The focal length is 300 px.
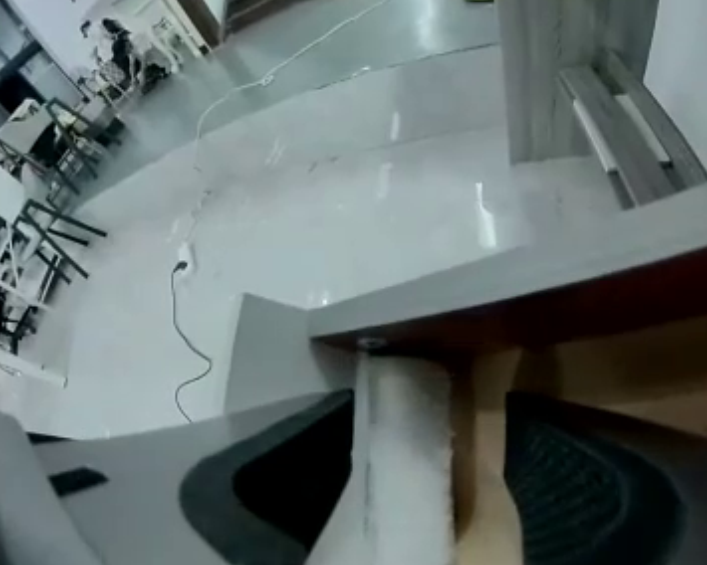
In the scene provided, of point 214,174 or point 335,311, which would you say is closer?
point 335,311

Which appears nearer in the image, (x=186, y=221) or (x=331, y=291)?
(x=331, y=291)

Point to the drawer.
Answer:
(678,239)

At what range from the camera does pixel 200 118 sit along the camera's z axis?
1.26 m

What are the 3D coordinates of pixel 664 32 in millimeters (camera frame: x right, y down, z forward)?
(642, -542, 287)

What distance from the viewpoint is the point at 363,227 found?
91.4 cm

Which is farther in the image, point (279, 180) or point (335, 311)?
point (279, 180)

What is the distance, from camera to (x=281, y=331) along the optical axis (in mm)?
118

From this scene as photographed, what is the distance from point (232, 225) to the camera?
122.6 cm

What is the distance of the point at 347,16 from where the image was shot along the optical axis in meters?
1.22

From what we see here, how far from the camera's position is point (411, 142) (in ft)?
3.27

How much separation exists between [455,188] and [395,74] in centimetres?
40.1

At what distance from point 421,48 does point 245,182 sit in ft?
3.07

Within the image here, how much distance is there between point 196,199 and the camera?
147.1 cm

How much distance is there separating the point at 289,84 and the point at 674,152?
3.865 feet

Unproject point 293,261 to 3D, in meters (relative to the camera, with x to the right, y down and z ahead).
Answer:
(-0.192, -0.065, 0.979)

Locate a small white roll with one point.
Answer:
(405,466)

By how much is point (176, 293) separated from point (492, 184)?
124.2cm

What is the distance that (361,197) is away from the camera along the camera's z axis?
0.97 meters
